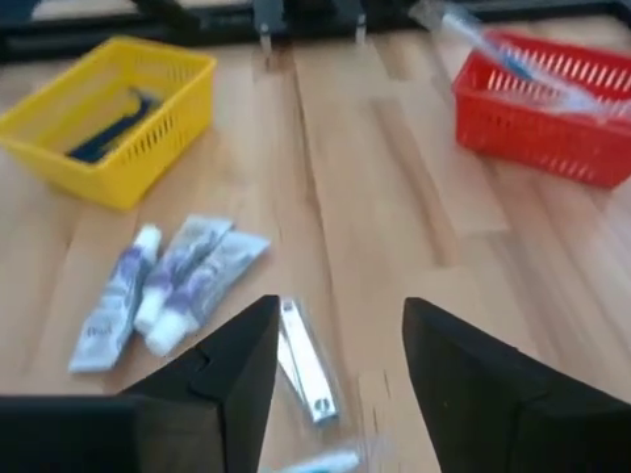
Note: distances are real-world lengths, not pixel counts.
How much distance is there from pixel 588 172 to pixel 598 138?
34mm

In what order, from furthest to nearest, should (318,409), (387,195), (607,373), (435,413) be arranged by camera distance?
(387,195)
(607,373)
(318,409)
(435,413)

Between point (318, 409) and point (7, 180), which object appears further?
point (7, 180)

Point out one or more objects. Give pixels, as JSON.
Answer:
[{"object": "clear packet", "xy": [304, 360]}]

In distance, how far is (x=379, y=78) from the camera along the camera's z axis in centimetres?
43.8

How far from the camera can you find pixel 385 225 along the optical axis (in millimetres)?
312

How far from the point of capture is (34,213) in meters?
0.33

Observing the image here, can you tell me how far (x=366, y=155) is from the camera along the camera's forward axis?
361 mm

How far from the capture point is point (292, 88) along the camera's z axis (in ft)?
1.41

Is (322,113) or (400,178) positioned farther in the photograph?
(322,113)

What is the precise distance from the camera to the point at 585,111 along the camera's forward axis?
1.045ft

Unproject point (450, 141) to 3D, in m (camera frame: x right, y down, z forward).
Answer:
(0.117, -0.083, 0.371)

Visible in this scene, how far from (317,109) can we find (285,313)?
0.22 metres

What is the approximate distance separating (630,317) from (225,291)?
0.25 metres

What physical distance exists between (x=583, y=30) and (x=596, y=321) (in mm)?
398

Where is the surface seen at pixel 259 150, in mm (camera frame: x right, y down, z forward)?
(-48, -74, 368)

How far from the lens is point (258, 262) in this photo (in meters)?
0.29

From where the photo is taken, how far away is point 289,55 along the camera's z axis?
1.544 feet
